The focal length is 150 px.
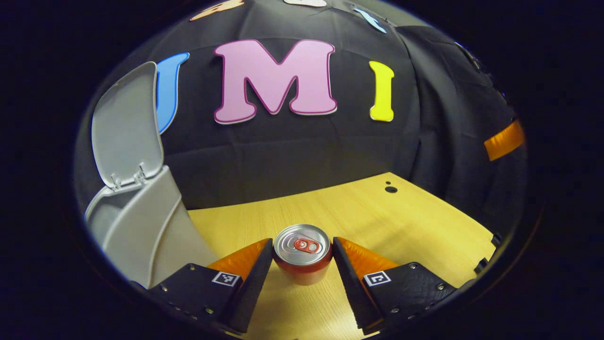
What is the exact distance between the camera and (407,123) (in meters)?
0.579

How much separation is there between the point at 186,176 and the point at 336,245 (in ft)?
1.599

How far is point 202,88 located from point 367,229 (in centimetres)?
64.7

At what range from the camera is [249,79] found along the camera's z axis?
0.313m

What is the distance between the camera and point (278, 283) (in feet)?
0.768

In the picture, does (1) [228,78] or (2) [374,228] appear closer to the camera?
(1) [228,78]

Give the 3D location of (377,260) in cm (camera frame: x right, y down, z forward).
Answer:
(5.8, 7.6, 8.6)

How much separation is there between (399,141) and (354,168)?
303mm

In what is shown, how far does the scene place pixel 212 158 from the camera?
397 millimetres

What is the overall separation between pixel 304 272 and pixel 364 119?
1.805 feet

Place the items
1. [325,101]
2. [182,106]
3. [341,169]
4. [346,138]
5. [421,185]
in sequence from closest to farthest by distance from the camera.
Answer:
1. [182,106]
2. [325,101]
3. [346,138]
4. [341,169]
5. [421,185]

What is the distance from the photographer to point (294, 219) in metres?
0.448

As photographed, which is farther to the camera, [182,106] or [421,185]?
[421,185]

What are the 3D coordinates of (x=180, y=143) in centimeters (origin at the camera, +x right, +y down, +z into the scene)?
(-35.2, -9.8, 33.0)

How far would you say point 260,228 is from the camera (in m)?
0.409

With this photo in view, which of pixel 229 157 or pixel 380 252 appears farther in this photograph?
pixel 229 157

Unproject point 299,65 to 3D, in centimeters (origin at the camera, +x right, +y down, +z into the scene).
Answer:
(-0.6, -35.0, 33.1)

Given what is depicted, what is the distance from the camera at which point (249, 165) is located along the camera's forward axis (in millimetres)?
455

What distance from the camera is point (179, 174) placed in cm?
37.1

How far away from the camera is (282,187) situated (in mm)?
544

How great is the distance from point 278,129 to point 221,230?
39.5 centimetres

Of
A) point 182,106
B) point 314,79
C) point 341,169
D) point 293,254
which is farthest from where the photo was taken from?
point 341,169

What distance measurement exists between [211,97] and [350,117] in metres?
0.442
